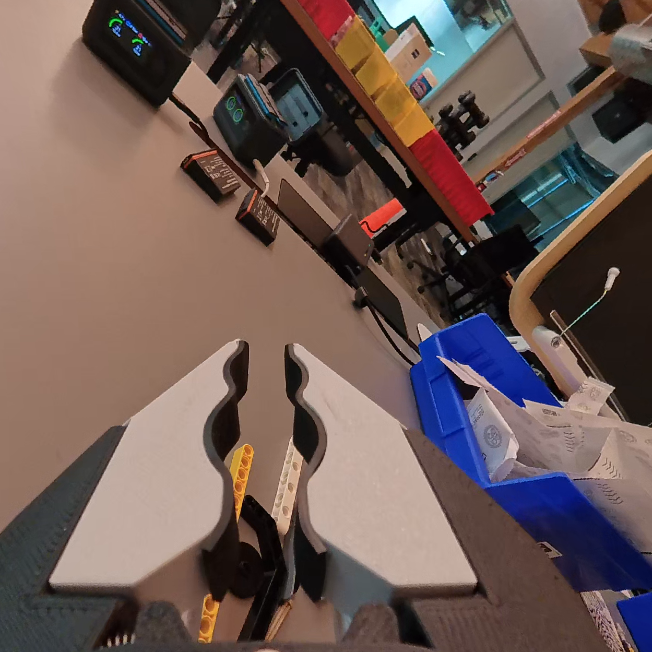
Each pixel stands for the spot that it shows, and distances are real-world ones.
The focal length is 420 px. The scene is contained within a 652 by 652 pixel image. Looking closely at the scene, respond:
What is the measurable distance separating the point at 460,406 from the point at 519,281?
16.6 centimetres

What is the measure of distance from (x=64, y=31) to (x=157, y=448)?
15.60 inches

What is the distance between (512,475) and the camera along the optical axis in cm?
38.8

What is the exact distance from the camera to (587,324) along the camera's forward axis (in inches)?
20.34

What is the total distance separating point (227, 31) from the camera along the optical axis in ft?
6.785

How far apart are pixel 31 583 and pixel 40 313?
153 millimetres

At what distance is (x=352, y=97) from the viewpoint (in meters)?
1.622

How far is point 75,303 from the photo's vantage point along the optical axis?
19.3cm

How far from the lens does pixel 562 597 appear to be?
0.062 m

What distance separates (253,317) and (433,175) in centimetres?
162.4

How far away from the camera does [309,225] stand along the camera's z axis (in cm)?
54.1

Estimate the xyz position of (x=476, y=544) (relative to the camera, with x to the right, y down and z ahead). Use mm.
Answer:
(25, 37, 69)

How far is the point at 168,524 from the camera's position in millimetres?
66

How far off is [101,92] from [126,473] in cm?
35.0

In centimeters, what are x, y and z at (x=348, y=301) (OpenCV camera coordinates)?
(2.2, -2.1, 49.4)

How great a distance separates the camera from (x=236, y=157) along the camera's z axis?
0.476 m

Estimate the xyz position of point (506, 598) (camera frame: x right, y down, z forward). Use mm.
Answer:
(27, 41, 61)
